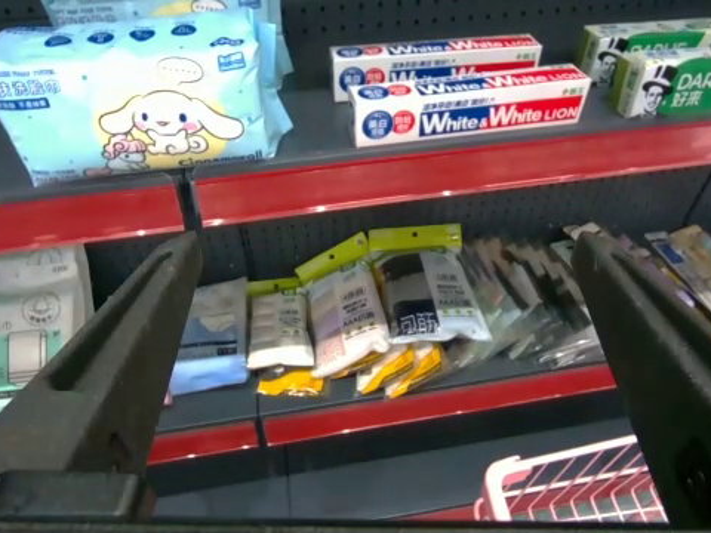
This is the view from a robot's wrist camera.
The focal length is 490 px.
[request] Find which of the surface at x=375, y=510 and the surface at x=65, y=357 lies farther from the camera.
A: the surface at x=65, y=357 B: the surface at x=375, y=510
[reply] B
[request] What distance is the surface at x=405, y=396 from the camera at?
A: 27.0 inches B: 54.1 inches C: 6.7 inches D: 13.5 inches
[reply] A
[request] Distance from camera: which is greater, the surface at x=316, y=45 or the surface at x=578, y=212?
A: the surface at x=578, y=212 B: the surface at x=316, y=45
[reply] A
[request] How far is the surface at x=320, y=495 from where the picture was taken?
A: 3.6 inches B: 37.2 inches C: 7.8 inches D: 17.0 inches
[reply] B
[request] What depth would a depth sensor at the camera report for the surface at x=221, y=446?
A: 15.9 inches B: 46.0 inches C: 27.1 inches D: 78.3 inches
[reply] C
